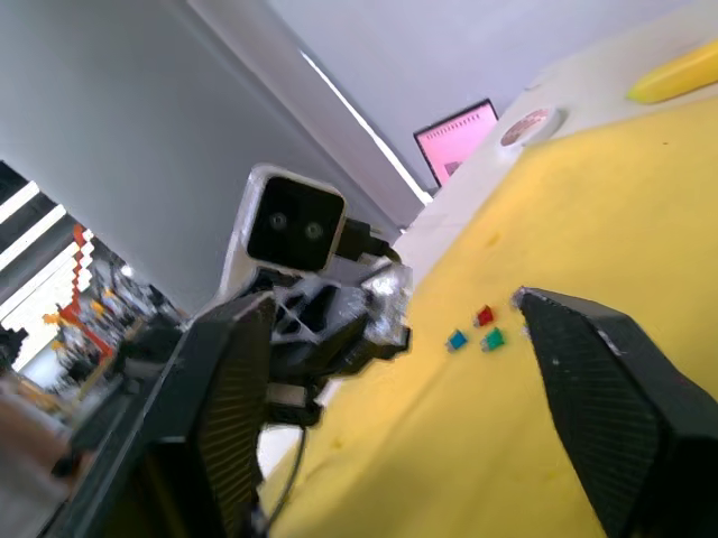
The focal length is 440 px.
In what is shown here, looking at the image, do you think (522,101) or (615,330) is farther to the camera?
(522,101)

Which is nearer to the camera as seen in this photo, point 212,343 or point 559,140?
point 212,343

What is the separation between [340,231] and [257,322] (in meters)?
0.126

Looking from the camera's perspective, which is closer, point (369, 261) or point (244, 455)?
point (244, 455)

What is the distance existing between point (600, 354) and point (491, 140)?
776 mm

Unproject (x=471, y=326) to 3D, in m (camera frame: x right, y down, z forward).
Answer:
(0.101, 0.055, 0.392)

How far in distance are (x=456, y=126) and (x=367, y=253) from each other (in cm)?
115.2

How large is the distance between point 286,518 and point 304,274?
28.1 centimetres

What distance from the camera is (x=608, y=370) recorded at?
0.228 ft

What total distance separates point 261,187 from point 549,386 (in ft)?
0.485

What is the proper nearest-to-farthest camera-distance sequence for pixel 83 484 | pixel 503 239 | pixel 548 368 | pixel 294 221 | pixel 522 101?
1. pixel 83 484
2. pixel 548 368
3. pixel 294 221
4. pixel 503 239
5. pixel 522 101

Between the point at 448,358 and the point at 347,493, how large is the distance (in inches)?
5.40

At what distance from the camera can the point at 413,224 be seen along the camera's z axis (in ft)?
2.490

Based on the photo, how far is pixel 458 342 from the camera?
0.385 meters

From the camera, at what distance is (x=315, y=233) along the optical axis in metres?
0.210

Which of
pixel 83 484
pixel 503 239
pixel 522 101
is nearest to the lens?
pixel 83 484

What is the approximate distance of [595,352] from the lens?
2.87 inches

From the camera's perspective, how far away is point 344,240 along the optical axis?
22.7 centimetres

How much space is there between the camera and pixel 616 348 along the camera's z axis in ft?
0.228

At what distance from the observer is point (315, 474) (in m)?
0.399

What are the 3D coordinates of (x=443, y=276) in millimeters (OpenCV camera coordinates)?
(98, 14, 508)

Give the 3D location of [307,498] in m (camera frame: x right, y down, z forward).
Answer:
(-0.043, 0.203, 0.383)

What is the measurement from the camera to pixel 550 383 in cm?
9.4
